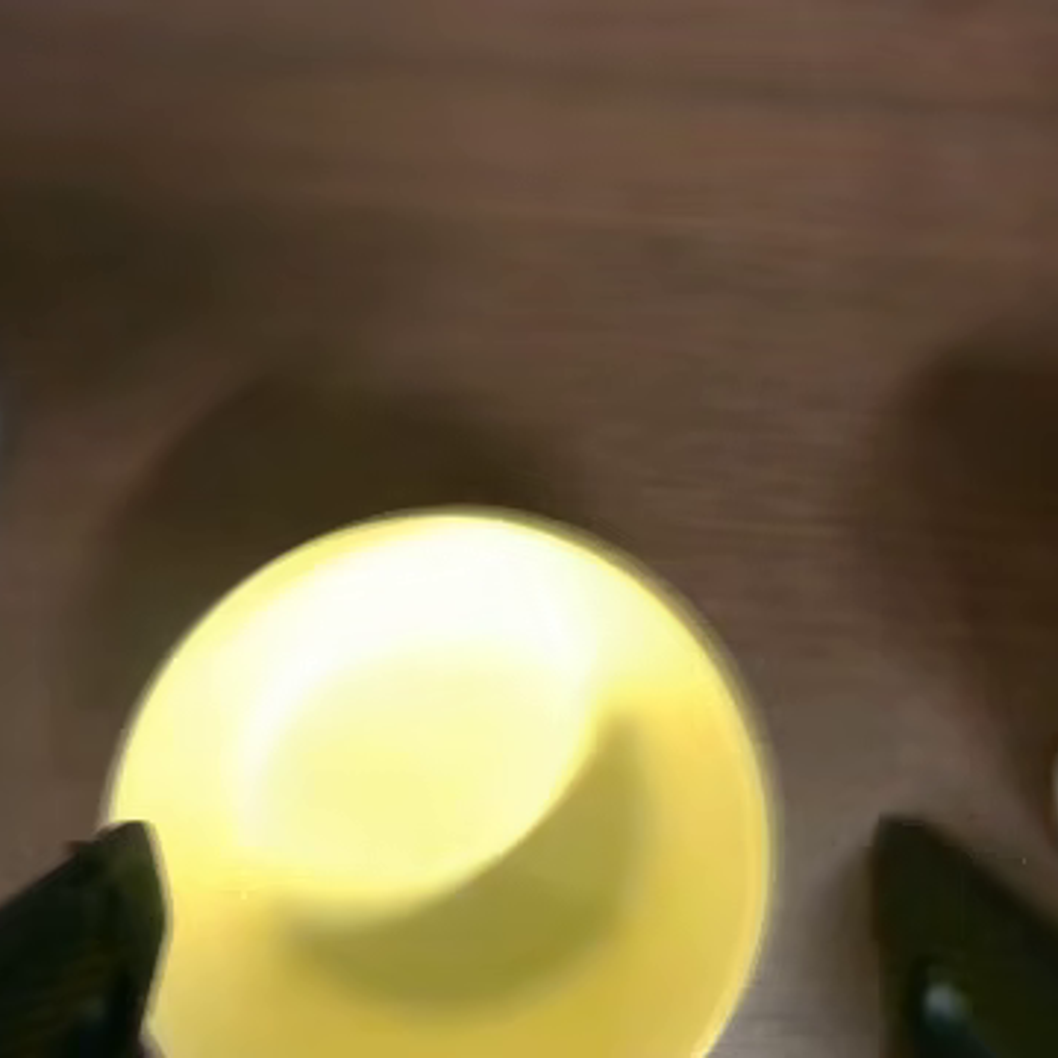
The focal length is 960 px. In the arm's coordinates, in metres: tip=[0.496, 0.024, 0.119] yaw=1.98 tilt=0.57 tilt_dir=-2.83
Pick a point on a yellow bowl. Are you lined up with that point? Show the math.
Yellow bowl: pixel (465, 850)
Going straight down, the gripper lands at: (464, 756)
Offset right in the picture ≈ 0.001 m
Offset up in the picture ≈ -0.020 m
Picture right, in the arm's axes = (cos(yaw), sin(yaw)) = (cos(1.98), sin(1.98)) = (-0.398, 0.917)
Picture up, in the arm's axes = (-sin(yaw), cos(yaw)) = (-0.917, -0.398)
Move = offset right × picture right + offset up × picture up = 0.001 × (-0.398, 0.917) + (-0.020) × (-0.917, -0.398) = (0.018, 0.009) m
New position = tip + move = (0.496, 0.024) + (0.018, 0.009) = (0.514, 0.033) m
Length of the move = √(0.018² + 0.009²) = 0.02012 m
Lined up (within 0.02 m)? 0.02012 ≥ 0.02, so no
